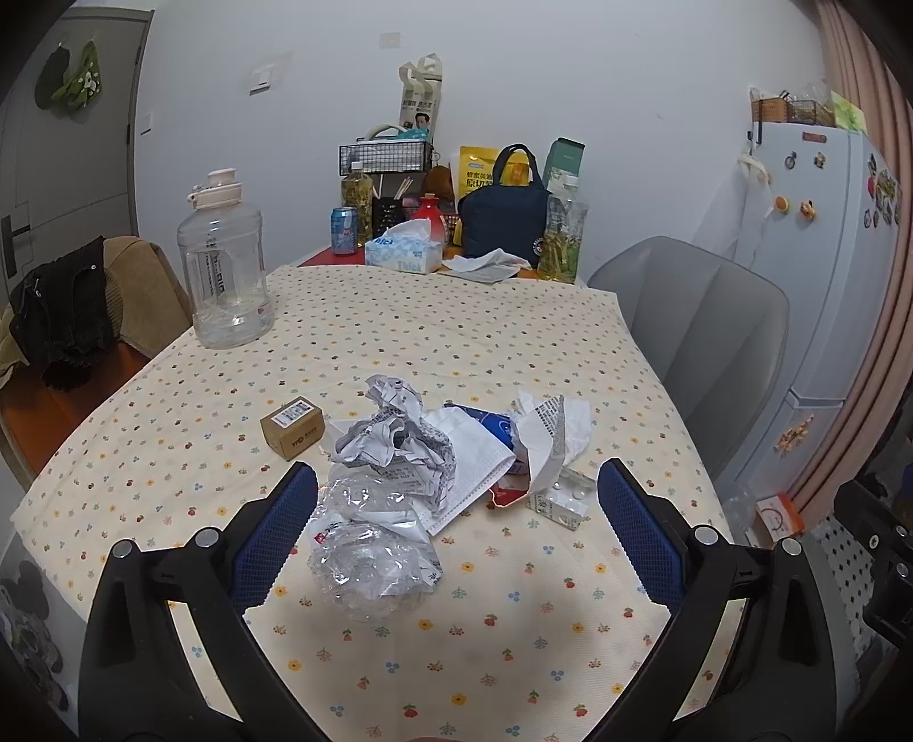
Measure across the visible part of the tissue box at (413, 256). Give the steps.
Actual size ≈ 15.6 cm
Edge pixels: (365, 250), (442, 260)
Apparent size = √((442 − 365)² + (260 − 250)²) = 78 px
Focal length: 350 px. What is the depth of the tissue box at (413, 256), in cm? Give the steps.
Distance = focal length × actual size / apparent size = 350 × 15.6 / 78 = 70.0 cm
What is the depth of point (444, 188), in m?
0.94
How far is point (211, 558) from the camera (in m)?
0.05
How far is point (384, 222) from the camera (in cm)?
90.1
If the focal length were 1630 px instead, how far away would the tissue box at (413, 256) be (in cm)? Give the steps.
Distance = focal length × actual size / apparent size = 1630 × 15.6 / 78 = 326.0 cm
